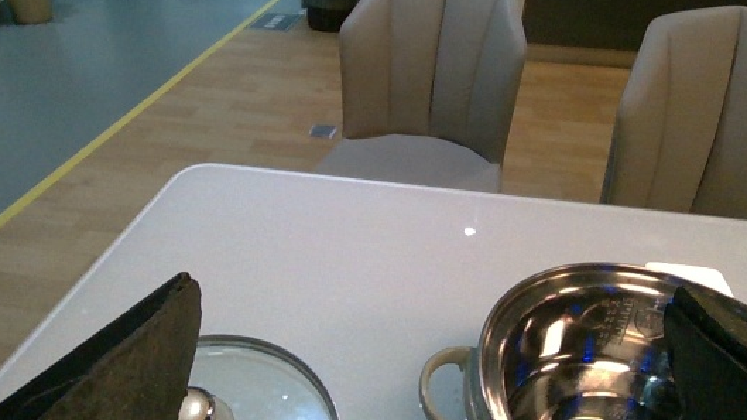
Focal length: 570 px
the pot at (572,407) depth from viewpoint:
17.3 inches
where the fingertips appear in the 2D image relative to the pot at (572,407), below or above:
above
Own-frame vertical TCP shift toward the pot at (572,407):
down
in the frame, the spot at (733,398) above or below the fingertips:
below
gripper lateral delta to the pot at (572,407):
5.6 inches to the right
